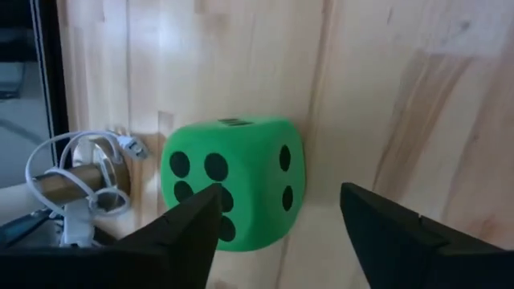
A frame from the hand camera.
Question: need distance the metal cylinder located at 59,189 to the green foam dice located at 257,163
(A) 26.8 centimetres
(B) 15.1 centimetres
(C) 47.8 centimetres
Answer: (A) 26.8 centimetres

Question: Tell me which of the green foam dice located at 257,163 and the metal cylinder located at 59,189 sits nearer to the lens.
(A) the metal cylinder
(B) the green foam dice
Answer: (B) the green foam dice

